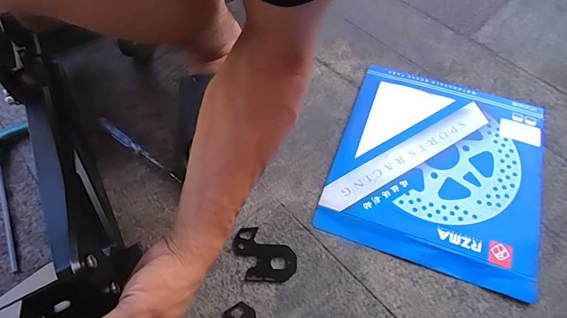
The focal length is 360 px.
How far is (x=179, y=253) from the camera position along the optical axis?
31.1cm

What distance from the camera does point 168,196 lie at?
1.427 feet

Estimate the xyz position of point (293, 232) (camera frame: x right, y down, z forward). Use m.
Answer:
(0.012, 0.085, 0.407)

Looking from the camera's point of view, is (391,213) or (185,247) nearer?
(185,247)

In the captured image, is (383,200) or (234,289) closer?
(234,289)

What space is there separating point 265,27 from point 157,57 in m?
0.325

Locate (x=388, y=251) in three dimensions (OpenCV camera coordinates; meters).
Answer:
(0.116, 0.102, 0.392)

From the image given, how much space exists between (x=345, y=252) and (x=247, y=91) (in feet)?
0.685

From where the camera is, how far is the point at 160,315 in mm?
286

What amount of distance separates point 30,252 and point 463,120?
54.6 cm

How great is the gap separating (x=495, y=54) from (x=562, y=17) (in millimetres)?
151

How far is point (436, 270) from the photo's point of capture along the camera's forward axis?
38.0 centimetres

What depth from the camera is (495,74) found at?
0.513 metres

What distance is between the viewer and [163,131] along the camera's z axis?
1.623 ft

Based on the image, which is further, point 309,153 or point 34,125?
point 309,153

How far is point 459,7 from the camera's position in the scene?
1.922ft

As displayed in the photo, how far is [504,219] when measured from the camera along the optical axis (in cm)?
40.3

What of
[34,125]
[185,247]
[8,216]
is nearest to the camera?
[185,247]

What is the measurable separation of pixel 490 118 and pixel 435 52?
0.454 feet

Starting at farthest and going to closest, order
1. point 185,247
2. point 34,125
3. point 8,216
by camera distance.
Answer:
point 8,216, point 34,125, point 185,247

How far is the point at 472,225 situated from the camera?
39.8cm

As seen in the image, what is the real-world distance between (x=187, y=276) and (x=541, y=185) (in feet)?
1.368

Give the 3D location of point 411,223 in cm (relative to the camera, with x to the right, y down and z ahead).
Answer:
(14.5, 7.3, 40.3)
